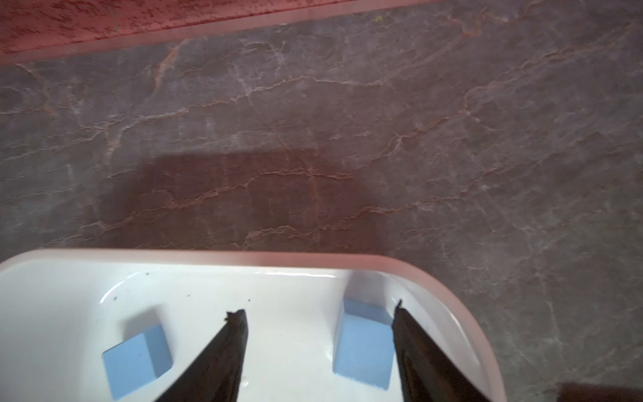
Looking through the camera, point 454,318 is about 9 centimeters away.
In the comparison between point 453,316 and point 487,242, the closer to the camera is point 453,316.
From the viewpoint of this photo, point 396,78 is 18 centimeters away.
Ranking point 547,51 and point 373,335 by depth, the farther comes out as point 547,51.
